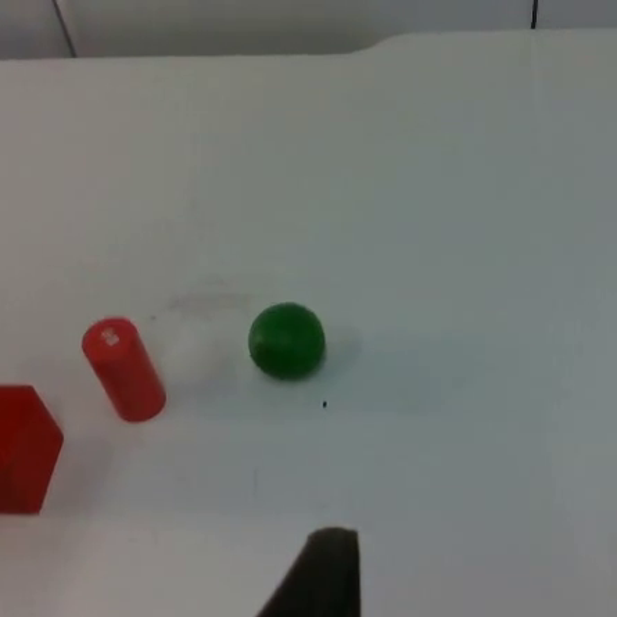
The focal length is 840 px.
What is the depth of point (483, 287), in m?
0.541
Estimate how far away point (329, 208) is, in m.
0.595
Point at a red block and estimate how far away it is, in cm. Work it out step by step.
Pixel: (6, 436)
Edge pixels: (7, 386), (7, 512)
Size in the image = 512 - 386 = 126 px
Actual size ~ 6.6 cm
Distance from the camera = focal length * actual size / size in the image = 840 * 6.6 / 126 = 44.0 cm
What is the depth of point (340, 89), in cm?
68.5
